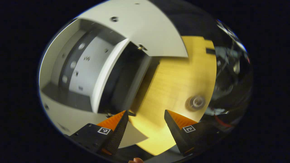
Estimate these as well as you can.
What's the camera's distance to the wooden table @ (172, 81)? Looking through the camera, the wooden table @ (172, 81) is about 389 mm away.
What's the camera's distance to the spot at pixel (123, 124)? Looking through the camera, the spot at pixel (123, 124) is about 105 mm away.
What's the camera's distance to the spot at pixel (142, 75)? Looking through the camera, the spot at pixel (142, 75) is about 382 mm away.
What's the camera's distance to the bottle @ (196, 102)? Looking through the camera, the bottle @ (196, 102) is about 266 mm away.
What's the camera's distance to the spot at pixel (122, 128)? Looking through the camera, the spot at pixel (122, 128) is about 92 mm away.
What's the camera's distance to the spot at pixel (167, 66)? Looking through the camera, the spot at pixel (167, 66) is about 442 mm away.
